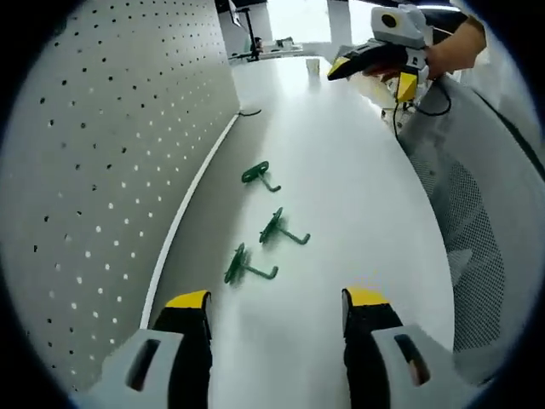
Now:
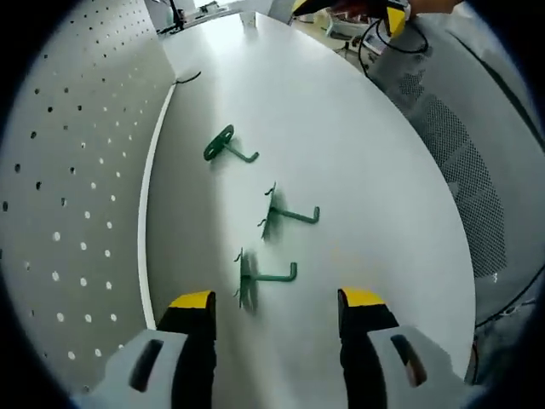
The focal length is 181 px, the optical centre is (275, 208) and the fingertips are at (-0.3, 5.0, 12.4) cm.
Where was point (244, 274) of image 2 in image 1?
[238, 262]
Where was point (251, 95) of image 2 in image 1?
[293, 141]
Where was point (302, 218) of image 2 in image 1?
[294, 238]
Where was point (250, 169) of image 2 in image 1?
[271, 196]
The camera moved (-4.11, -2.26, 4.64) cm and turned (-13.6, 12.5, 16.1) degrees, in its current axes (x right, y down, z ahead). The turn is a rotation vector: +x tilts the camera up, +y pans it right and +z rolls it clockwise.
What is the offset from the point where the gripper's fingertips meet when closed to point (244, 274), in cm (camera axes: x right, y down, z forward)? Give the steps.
In image 1: (238, 262)
Lens distortion: small
Without the rotation = (238, 262) rotated by (13.6, -12.5, -16.1) degrees = (209, 233)
Shift in y = 233 - 274 = -41 px
Pixels from centre = 233 - 208 = 25 px
Depth = (focal length * move down - pixels from centre * move ahead) / shift = (181 * (-2.26) - 25 * 4.64) / (-41) = (-409.06 - 116) / (-41) = -525.06 / (-41) = 12.8 cm
Right of the camera: about -2.3 cm
Down from the camera: about 4.9 cm
From the fingertips = (right, down, depth) - fingertips = (-2.3, 4.9, 12.8) - (-0.3, 5.0, 12.4) = (-2.0, -0.1, 0.4) cm
Between the fingers? maybe
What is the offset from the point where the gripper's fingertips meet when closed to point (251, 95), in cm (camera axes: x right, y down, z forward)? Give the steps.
In image 1: (293, 141)
Lens distortion: too large to triangulate
Depth: about 21.3 cm
Right of the camera: about -3.3 cm
Down from the camera: about -15.5 cm
From the fingertips = (right, down, depth) - fingertips = (-3.3, -15.5, 21.3) - (-0.3, 5.0, 12.4) = (-3.0, -20.5, 8.9) cm
Between the fingers? no
